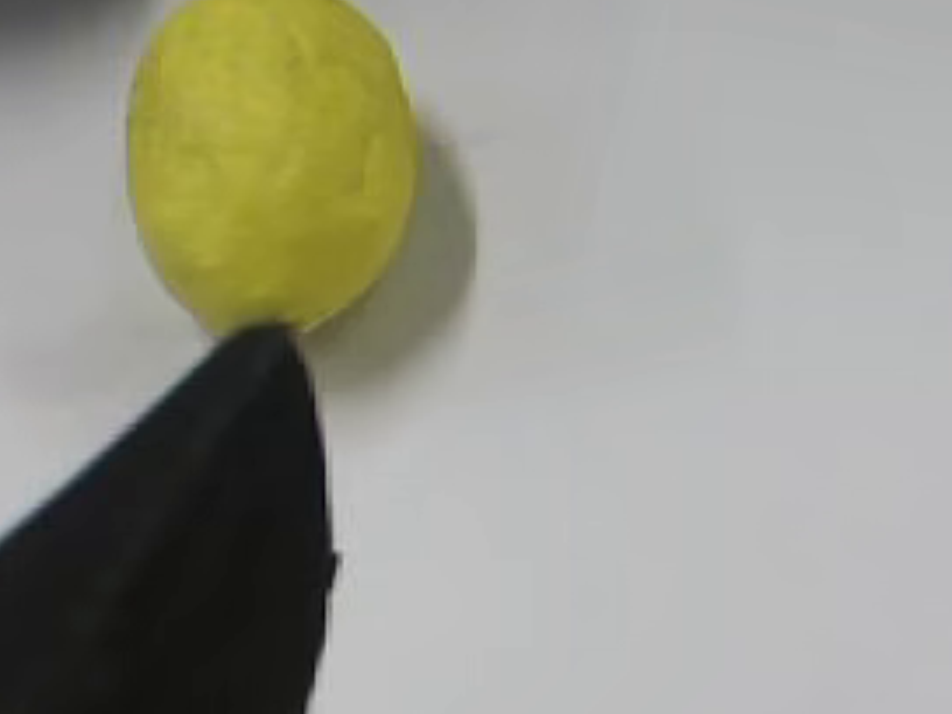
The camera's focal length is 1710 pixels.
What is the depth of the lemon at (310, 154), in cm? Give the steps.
True span: about 4.9 cm
Edge pixels: (131, 154), (418, 154)
Apparent span = 418 - 131 = 287 px
Distance = focal length * true span / apparent span = 1710 * 4.9 / 287 = 29.2 cm
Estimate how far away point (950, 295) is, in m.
0.331
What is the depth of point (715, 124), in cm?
35.8
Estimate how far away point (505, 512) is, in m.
0.310
